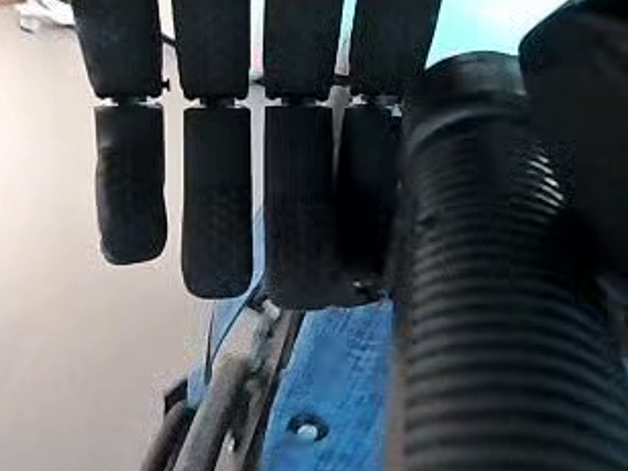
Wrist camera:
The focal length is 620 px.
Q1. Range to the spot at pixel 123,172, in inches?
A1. 4.9

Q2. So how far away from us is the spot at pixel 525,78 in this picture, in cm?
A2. 6.6

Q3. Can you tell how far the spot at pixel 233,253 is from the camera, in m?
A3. 0.127

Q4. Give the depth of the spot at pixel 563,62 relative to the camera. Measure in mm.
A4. 61

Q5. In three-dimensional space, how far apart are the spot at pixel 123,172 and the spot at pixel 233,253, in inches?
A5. 1.1

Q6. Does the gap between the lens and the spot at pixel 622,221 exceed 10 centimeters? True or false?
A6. False.

